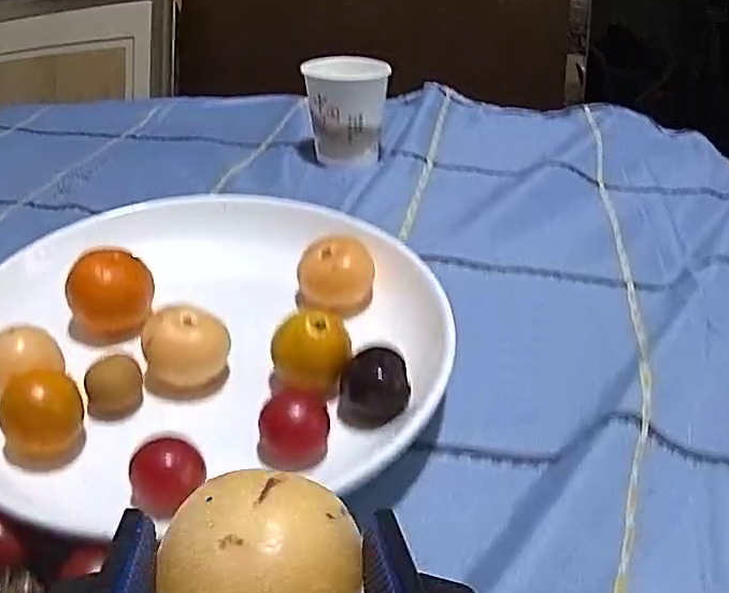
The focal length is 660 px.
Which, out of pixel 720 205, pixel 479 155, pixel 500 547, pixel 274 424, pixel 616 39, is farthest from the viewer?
pixel 616 39

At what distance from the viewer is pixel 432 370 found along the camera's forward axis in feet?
0.938

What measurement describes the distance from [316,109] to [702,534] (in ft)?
1.381

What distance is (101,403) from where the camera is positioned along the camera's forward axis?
27.6cm

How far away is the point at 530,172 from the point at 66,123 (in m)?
0.495

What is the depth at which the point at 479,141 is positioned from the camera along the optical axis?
1.991 ft

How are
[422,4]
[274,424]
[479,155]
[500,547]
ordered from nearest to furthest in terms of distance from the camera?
[500,547]
[274,424]
[479,155]
[422,4]

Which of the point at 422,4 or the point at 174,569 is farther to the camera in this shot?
the point at 422,4

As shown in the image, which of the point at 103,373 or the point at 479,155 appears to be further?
the point at 479,155

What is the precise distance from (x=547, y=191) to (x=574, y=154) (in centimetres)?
8.7

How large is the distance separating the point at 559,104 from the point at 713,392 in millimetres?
1122

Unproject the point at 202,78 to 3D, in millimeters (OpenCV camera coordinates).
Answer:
(-344, -491, 1387)

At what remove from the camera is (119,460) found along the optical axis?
0.868 ft

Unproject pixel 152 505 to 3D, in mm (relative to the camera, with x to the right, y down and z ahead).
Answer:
(-78, 78, 230)

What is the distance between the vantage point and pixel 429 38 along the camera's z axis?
4.255 feet

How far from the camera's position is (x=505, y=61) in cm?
129.3

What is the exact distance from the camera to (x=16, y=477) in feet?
0.800

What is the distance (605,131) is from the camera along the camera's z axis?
619 mm

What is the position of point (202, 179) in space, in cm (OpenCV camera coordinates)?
(-13.2, -9.9, 53.5)

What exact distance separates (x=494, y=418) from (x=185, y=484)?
5.87 inches

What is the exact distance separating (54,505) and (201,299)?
6.21 inches

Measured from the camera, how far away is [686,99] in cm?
117.1

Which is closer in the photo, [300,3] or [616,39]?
[616,39]
